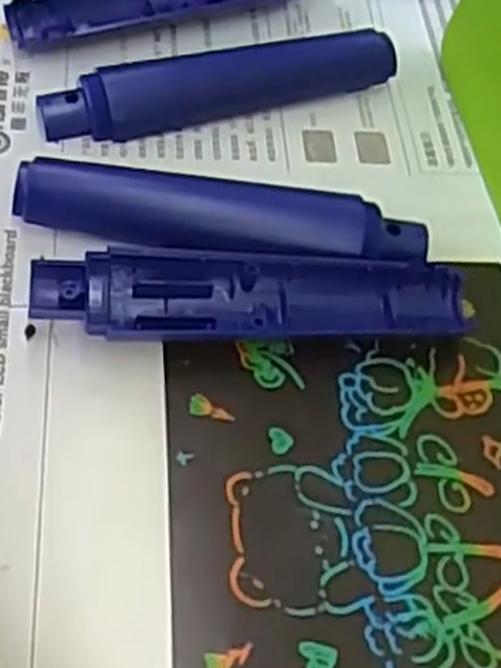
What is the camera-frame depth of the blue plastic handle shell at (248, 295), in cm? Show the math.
Edge pixels: (29, 290), (465, 307)
Real size across the line of sight ≈ 16.8 cm
Size in the image = √((465 − 29)² + (307 − 290)²) = 436 px
Focal length ≈ 940 px
Depth = focal length × real size ÷ size in the image = 940 × 16.8 ÷ 436 = 36.2 cm
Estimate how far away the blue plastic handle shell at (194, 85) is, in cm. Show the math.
Edge pixels: (38, 118), (395, 57)
Real size across the line of sight ≈ 16.5 cm
Size in the image = √((395 − 38)² + (118 − 57)²) = 362 px
Depth = focal length × real size ÷ size in the image = 940 × 16.5 ÷ 362 = 42.8 cm
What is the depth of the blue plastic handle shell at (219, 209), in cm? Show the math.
Edge pixels: (13, 191), (428, 243)
Real size across the line of sight ≈ 17.1 cm
Size in the image = √((428 − 13)² + (243 − 191)²) = 418 px
Depth = focal length × real size ÷ size in the image = 940 × 17.1 ÷ 418 = 38.5 cm
